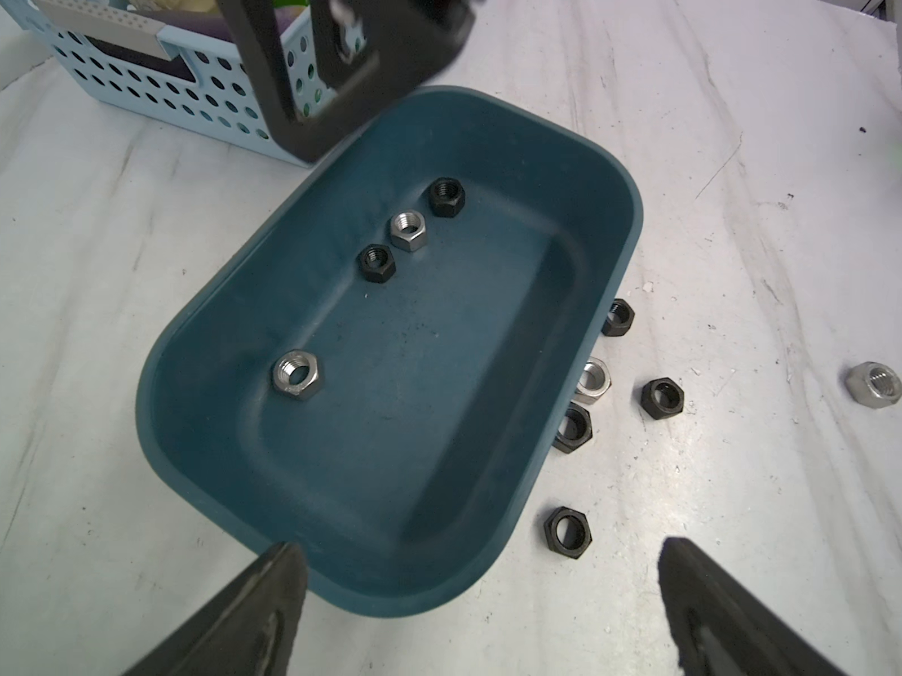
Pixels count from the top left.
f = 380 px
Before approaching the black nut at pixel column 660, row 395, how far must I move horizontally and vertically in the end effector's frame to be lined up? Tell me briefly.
Move 11.8 cm right and 4.4 cm down.
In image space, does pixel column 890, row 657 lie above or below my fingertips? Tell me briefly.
Pixel column 890, row 657 appears below the fingertips in the image.
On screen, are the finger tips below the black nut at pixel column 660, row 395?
Yes.
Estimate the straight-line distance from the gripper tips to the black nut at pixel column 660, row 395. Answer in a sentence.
The straight-line distance between the gripper tips and the black nut at pixel column 660, row 395 is 17.8 cm.
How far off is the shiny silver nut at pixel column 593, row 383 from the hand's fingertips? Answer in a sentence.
The distance separating the shiny silver nut at pixel column 593, row 383 from the fingertips is 15.6 cm.
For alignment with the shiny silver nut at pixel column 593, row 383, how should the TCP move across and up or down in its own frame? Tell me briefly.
Move 7.7 cm right and 3.8 cm down.
